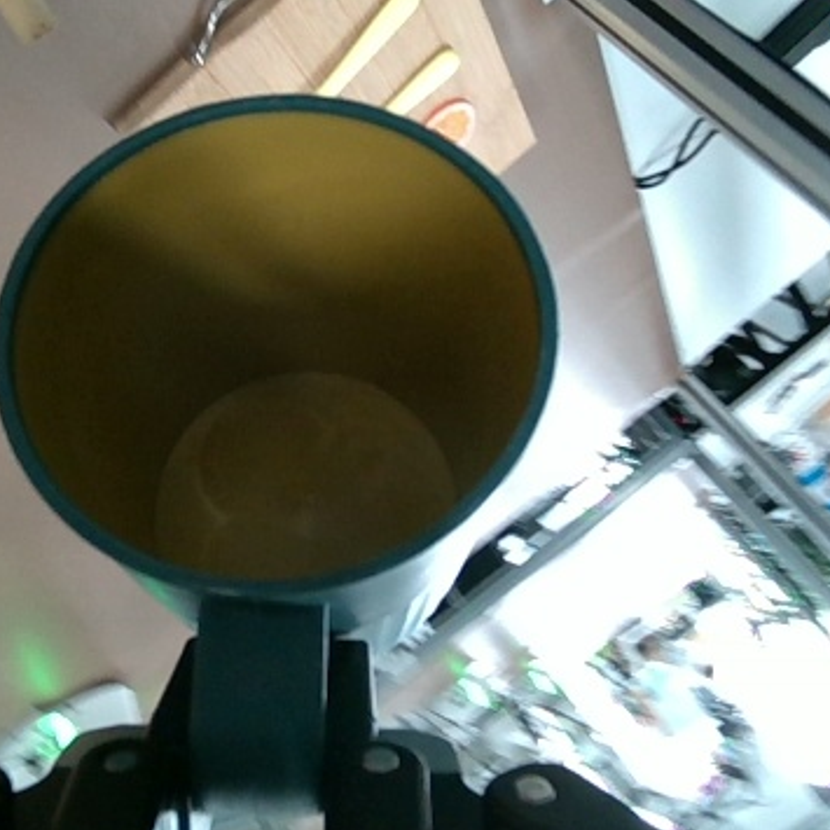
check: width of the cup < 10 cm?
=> Yes
